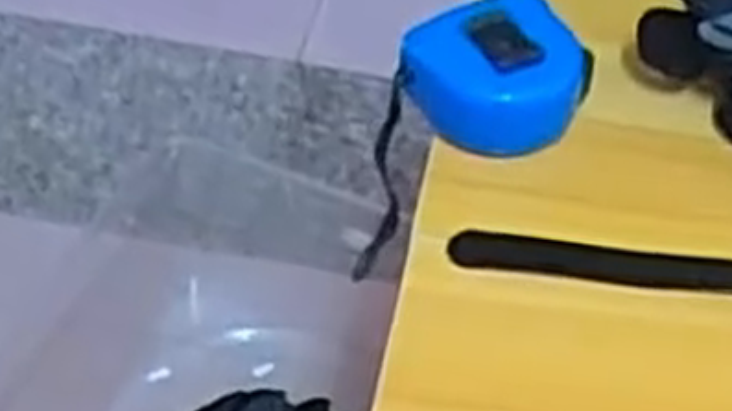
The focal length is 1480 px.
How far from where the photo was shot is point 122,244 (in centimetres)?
121.6

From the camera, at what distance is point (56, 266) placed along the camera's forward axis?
1.195m

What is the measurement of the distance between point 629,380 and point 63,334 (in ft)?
2.260

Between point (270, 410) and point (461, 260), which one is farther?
point (270, 410)

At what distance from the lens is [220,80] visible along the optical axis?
53.97 inches

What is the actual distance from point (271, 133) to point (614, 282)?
2.552ft

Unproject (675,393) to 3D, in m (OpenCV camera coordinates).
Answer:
(0.115, 0.070, 0.542)

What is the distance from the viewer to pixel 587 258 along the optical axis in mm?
580

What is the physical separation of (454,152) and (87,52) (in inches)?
33.73

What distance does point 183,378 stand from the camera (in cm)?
114.2

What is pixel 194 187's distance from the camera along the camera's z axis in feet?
4.062

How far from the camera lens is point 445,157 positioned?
23.77 inches

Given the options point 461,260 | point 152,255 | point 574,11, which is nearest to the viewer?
point 461,260

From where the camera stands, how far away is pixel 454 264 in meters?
0.568

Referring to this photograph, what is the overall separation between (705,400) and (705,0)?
179mm

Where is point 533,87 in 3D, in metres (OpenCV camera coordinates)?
(0.069, -0.048, 0.605)

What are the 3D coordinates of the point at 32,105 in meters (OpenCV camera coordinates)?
(-0.297, -0.089, 1.356)

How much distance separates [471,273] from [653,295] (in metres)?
0.072

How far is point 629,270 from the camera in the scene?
577mm

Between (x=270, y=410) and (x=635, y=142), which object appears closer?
(x=635, y=142)

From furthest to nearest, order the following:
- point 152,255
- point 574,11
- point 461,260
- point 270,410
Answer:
point 152,255 → point 270,410 → point 574,11 → point 461,260

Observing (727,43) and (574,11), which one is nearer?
(727,43)

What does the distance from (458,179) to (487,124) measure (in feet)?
0.094
